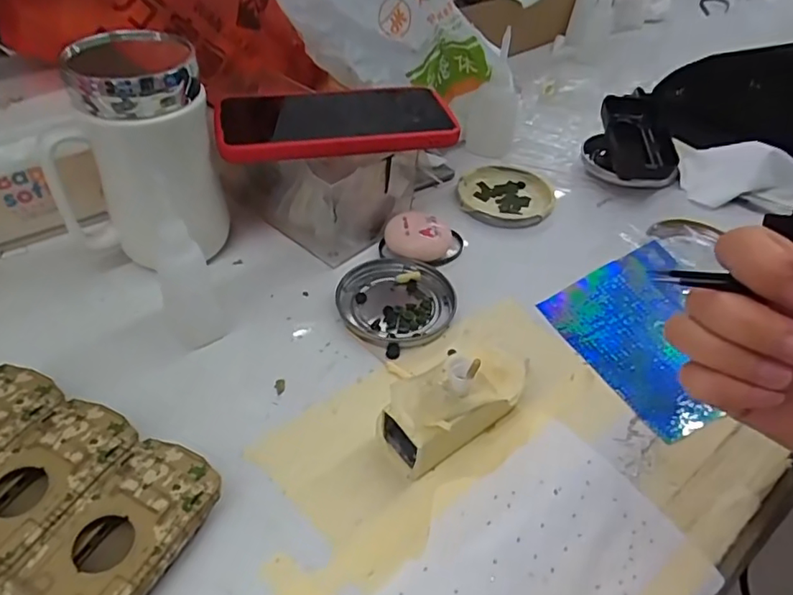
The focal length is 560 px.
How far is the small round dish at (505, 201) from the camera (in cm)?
48.3
